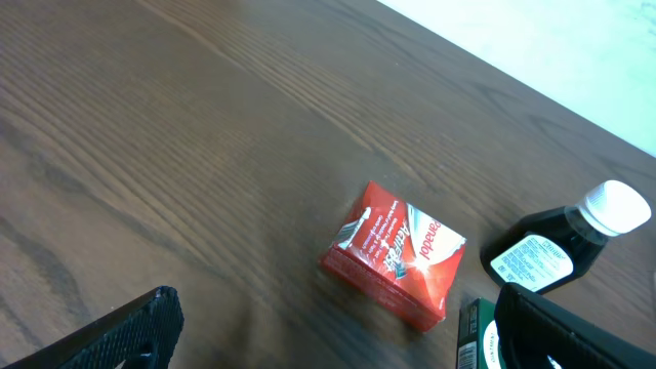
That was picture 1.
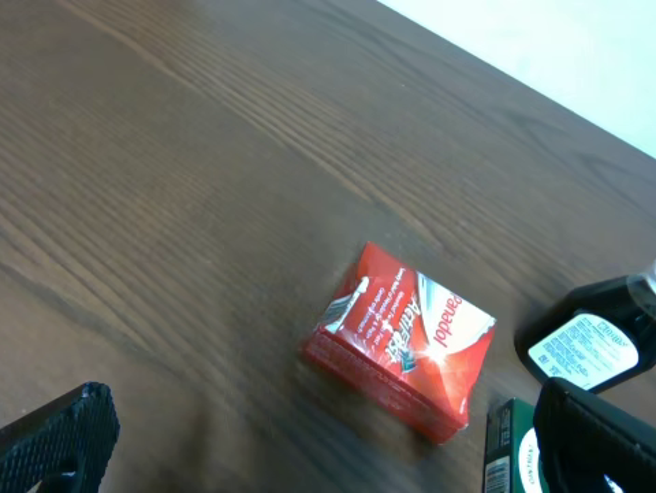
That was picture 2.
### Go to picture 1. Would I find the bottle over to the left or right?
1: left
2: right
2

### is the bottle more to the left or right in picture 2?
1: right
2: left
1

